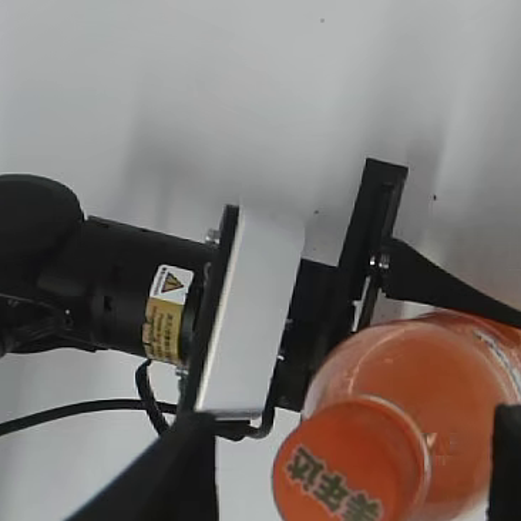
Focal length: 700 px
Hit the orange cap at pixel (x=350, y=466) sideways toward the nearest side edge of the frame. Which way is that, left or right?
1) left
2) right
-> 2) right
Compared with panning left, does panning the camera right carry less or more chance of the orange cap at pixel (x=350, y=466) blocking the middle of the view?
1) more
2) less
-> 1) more
